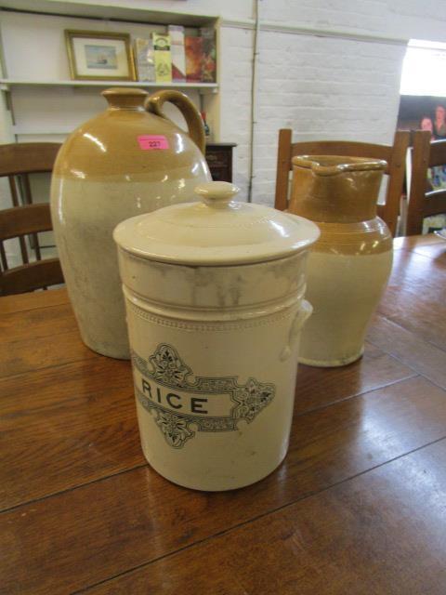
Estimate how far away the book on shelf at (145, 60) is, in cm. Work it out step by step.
Edges: (143, 37), (145, 82)
Physical span ≈ 24.3 cm
Apparent span = √((145 - 143)² + (82 - 37)²) = 45 px
Focal length ≈ 420 px
Depth = focal length · physical span / apparent span = 420 · 24.3 / 45 = 226.8 cm
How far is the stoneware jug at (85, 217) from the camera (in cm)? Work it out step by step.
Edges: (190, 99), (81, 338)
Physical span ≈ 34.2 cm
Apparent span = √((190 - 81)² + (338 - 99)²) = 263 px
Depth = focal length · physical span / apparent span = 420 · 34.2 / 263 = 54.6 cm
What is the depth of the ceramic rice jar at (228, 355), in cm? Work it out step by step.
Edges: (210, 181), (251, 485)
Physical span ≈ 25.1 cm
Apparent span = √((251 - 210)² + (485 - 181)²) = 307 px
Depth = focal length · physical span / apparent span = 420 · 25.1 / 307 = 34.3 cm
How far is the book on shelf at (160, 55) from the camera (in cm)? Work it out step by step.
Edges: (159, 33), (163, 83)
Physical span ≈ 27.6 cm
Apparent span = √((163 - 159)² + (83 - 33)²) = 50 px
Depth = focal length · physical span / apparent span = 420 · 27.6 / 50 = 231.8 cm
